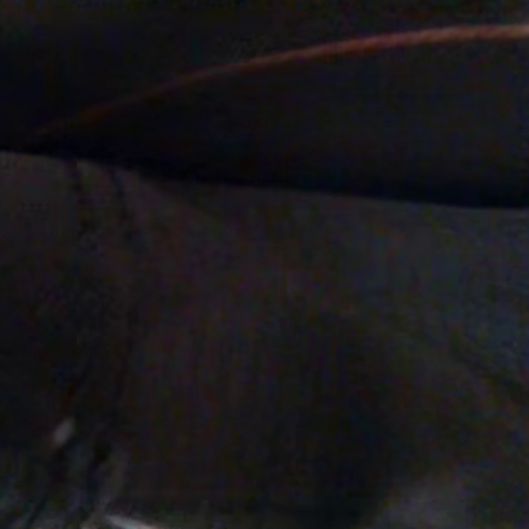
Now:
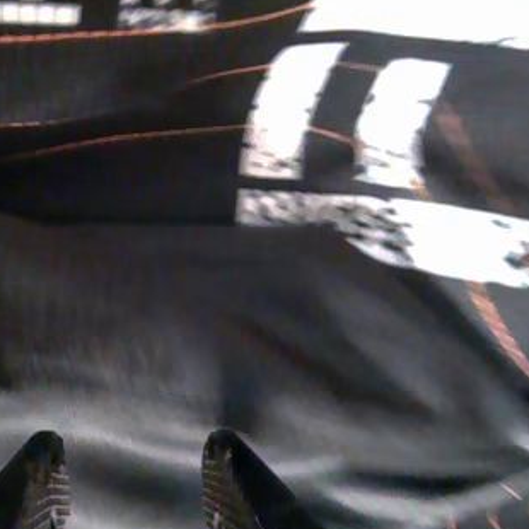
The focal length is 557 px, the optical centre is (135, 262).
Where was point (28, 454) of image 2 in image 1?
on the gripper
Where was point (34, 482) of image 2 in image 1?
on the gripper
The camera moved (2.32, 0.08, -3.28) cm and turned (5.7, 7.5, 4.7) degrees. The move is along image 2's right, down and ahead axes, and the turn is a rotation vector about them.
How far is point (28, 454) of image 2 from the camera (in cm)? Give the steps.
In image 1: it moves with the camera, so can't triangulate
Depth by eye: about 8.1 cm
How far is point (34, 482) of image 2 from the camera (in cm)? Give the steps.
In image 1: it moves with the camera, so can't triangulate
Depth by eye: about 7.5 cm
